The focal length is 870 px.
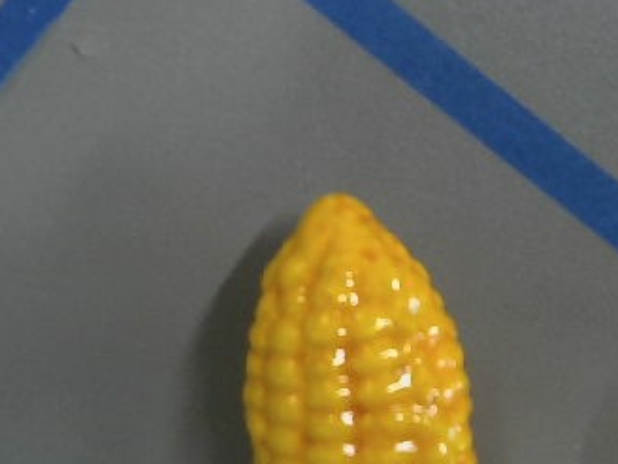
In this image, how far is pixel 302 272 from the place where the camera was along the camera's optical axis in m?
0.137

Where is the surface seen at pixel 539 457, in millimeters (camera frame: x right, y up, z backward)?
(45, -44, -173)

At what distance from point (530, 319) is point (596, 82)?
4.6cm

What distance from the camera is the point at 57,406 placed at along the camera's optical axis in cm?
17.2

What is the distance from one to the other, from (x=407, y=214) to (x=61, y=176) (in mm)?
66

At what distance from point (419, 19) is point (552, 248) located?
0.164 feet

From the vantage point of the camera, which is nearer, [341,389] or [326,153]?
[341,389]

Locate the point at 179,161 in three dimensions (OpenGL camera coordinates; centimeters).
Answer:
(-2.4, 1.3, -16.3)

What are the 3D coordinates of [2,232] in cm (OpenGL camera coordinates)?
(-5.8, 0.0, -16.6)

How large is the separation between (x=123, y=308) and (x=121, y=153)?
0.098ft

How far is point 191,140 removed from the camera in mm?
162

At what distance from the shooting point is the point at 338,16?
15.8 cm

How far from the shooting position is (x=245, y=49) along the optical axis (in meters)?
0.159

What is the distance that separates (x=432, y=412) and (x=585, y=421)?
5.1 centimetres

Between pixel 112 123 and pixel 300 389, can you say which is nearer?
pixel 300 389

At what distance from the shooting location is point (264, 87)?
0.161 metres

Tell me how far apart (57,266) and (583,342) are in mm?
102

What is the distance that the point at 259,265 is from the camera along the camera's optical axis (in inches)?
6.56

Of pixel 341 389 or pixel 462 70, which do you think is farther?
pixel 462 70

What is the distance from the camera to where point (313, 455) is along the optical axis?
5.30 inches

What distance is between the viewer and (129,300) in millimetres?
168
